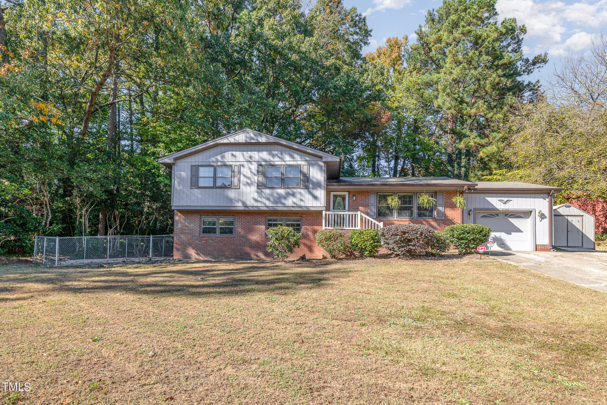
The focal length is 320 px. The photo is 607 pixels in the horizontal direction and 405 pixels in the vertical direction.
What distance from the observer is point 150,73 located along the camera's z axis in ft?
57.8

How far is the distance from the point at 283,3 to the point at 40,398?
27.1 m

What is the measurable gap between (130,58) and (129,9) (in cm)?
273

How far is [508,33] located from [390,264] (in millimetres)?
24834

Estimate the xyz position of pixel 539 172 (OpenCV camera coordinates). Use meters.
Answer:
(14.39, -1.84, 19.38)

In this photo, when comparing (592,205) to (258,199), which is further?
(592,205)

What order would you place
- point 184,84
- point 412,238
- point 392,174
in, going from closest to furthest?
point 412,238, point 184,84, point 392,174

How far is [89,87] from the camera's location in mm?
17531

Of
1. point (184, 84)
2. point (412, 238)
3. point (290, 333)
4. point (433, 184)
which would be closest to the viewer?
point (290, 333)

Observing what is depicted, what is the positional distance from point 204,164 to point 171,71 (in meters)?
6.52

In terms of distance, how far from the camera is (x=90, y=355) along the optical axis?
4.17 meters

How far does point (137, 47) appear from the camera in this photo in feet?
50.8

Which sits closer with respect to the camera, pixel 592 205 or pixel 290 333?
pixel 290 333

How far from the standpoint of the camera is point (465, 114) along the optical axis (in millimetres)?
25234

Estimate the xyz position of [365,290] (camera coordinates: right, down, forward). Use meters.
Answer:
(1.52, 2.15, 7.77)

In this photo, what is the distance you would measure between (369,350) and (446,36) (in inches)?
1145

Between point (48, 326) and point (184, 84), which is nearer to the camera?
point (48, 326)

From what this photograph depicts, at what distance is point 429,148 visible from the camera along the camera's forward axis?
27.3 meters

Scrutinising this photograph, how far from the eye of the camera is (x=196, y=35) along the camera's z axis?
690 inches

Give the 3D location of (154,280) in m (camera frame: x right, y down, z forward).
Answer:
(-4.42, 2.32, 9.41)

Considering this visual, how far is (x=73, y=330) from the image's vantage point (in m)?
5.06

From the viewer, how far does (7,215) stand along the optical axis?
15078mm

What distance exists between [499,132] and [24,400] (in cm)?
2856
